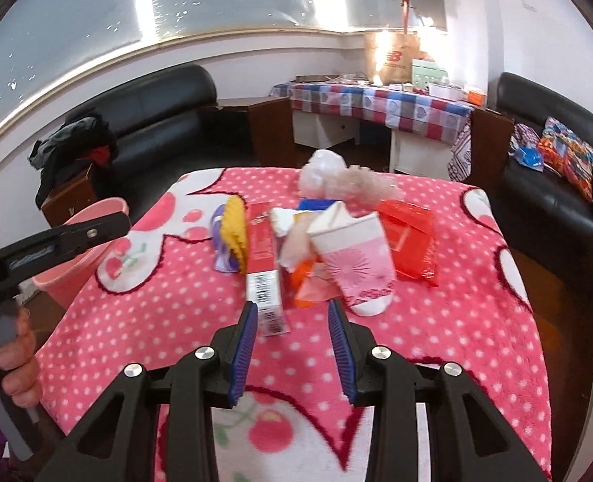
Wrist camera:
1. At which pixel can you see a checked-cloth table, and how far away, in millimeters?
375,100, 1056 mm
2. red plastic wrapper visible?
yes
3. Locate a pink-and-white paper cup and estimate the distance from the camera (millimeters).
355,259, 174 mm
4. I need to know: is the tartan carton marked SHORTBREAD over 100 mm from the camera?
no tartan carton marked SHORTBREAD in view
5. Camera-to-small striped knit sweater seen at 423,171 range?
no small striped knit sweater in view
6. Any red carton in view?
yes
